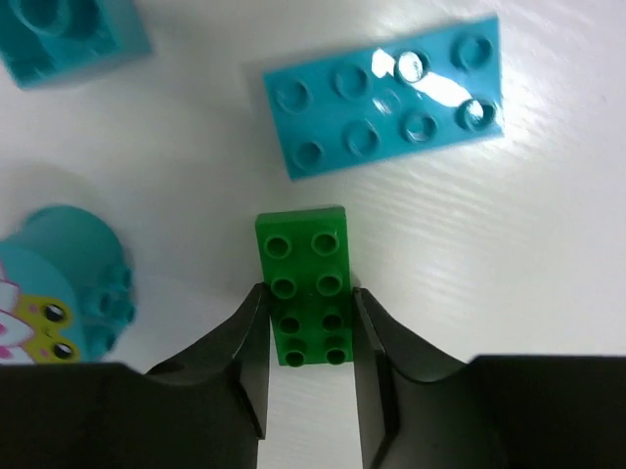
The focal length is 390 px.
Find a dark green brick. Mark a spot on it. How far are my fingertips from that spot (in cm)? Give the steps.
Where the fingertips would meet: at (312, 295), depth ≈ 14.9 cm
Dark green brick: at (303, 244), depth ≈ 13.1 cm
Ahead = object depth - fingertip depth = 13.1 - 14.9 = -1.8 cm
Right of the fingertips ≈ -0.3 cm
Down from the fingertips ≈ -2.0 cm
Total distance = √(ahead² + right² + down²) = √((-1.8)² + (-0.3)² + (-2.0)²) = 2.7 cm
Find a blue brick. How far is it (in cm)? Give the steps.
Location: (418, 93)
Edges: (276, 123), (500, 74)
Span in the image = √((500 - 276)² + (123 - 74)²) = 229 px
Real span ≈ 6.2 cm
Depth = focal length · real span / span in the image = 390 · 6.2 / 229 = 10.6 cm
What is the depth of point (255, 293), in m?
0.13
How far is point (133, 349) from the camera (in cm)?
16.2
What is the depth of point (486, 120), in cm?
10.7
